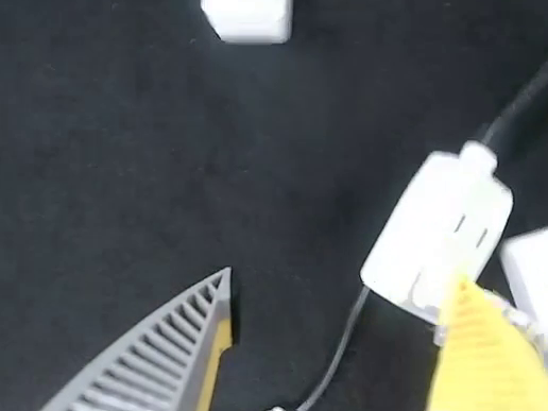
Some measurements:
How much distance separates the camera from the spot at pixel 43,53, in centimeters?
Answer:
21.4 centimeters.
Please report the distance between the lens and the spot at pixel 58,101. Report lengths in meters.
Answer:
0.210 meters.
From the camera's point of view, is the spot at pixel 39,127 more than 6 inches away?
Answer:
Yes.
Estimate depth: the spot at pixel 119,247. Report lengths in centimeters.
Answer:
19.8 centimeters.
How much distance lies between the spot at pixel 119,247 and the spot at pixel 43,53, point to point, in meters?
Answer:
0.095 meters.
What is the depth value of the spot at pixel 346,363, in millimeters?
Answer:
181 millimeters.
